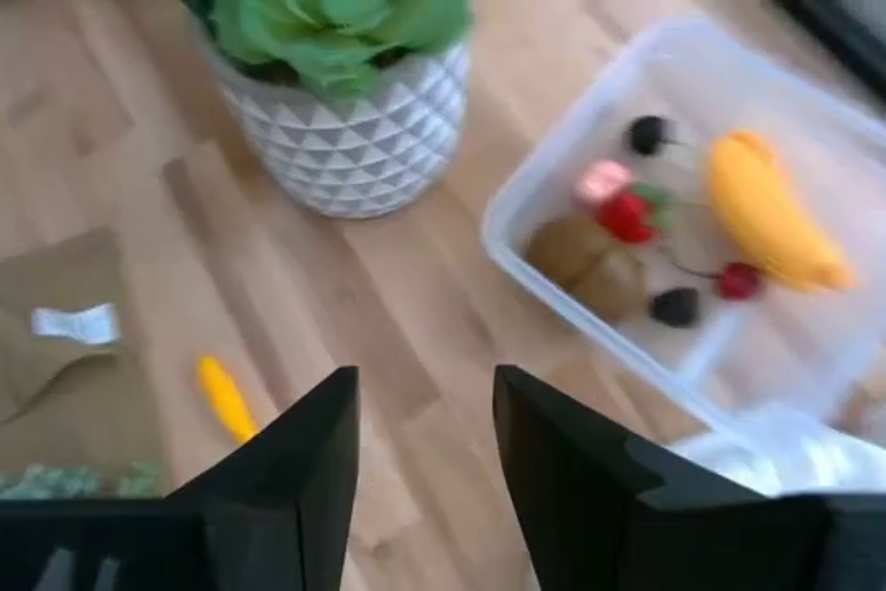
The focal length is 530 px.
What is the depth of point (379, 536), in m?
0.29
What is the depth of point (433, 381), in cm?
30.6
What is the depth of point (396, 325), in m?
0.32
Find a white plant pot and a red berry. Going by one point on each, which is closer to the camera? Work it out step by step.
White plant pot: at (356, 155), depth ≈ 25.7 cm
Red berry: at (739, 284), depth ≈ 29.7 cm
Depths: 25.7 < 29.7
Closer to the camera: white plant pot
